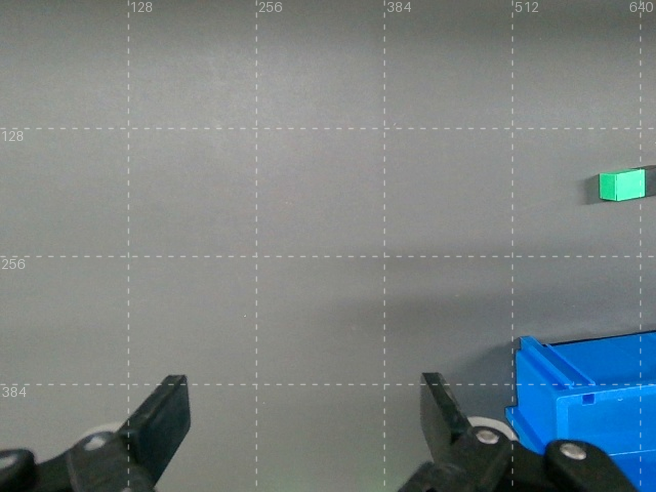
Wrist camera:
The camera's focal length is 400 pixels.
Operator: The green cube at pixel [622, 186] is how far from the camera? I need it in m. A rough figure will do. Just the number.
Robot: 0.51
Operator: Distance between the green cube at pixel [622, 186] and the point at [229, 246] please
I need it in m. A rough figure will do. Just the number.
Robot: 0.53
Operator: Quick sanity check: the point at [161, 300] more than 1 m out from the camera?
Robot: no
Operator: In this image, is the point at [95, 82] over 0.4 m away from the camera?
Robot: yes
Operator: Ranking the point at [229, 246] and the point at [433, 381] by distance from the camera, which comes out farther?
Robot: point at [229, 246]
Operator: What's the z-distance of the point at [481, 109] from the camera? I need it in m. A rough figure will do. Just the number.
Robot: 0.52
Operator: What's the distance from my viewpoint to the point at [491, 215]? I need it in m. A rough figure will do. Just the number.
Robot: 0.55
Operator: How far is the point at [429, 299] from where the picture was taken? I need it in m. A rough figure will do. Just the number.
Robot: 0.57
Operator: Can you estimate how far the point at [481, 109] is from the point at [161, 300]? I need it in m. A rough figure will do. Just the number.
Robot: 0.52
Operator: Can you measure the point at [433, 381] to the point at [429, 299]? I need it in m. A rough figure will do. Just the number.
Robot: 0.45
